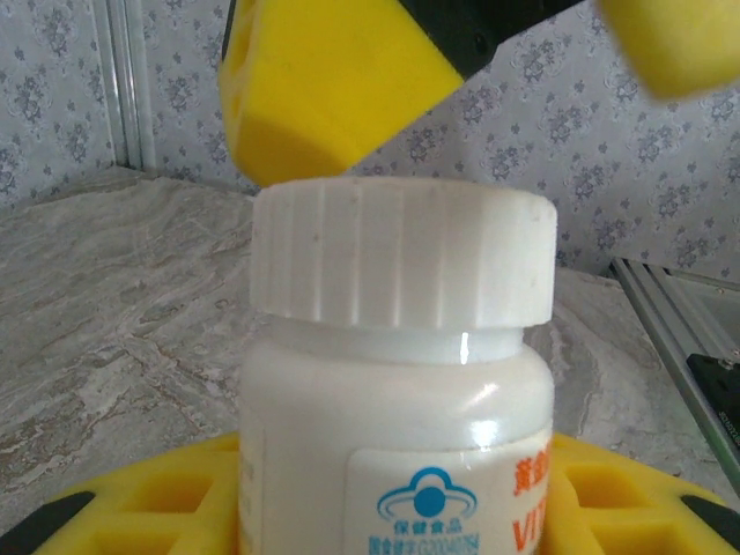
Moving the small white bottle toward the white ribbed cap seen at (353,251): up or down, as seen in the picture? -> up
Does the white ribbed cap seen at (353,251) come in narrower than 0.03 meters? Write 1 for yes and 0 for no. -> 1
